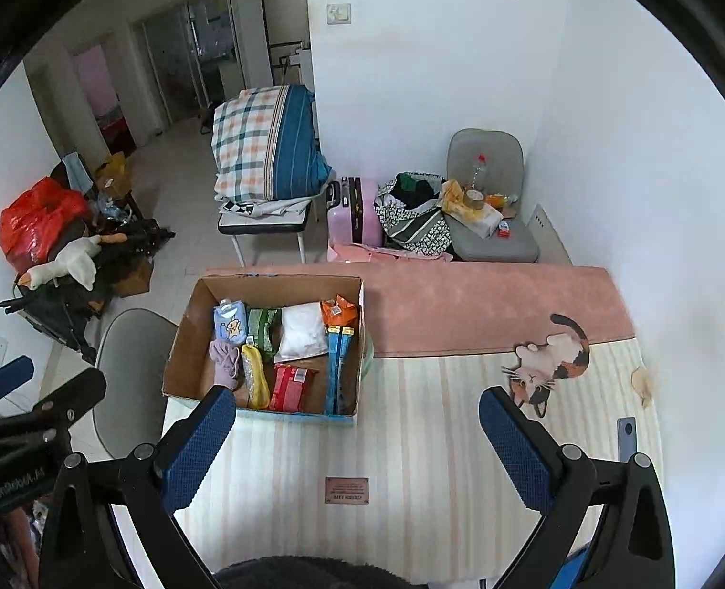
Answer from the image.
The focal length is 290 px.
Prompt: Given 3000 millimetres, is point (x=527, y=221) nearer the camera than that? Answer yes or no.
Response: Yes.

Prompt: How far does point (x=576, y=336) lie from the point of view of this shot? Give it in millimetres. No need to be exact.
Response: 583

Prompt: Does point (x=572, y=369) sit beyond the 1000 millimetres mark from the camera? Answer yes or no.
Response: No.

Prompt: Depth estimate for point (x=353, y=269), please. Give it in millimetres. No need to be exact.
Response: 700

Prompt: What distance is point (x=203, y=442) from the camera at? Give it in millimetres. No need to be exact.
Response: 79

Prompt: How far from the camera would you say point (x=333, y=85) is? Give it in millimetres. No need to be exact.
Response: 984

